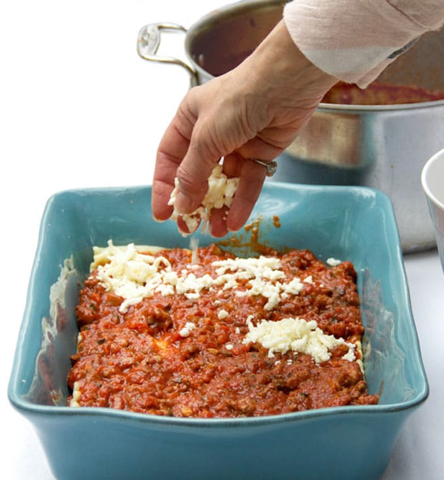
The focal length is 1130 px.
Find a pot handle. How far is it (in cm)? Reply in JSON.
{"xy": [154, 43], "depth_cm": 107.8}
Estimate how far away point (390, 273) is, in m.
0.921
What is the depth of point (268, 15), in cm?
117.7
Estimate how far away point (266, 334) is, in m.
0.917
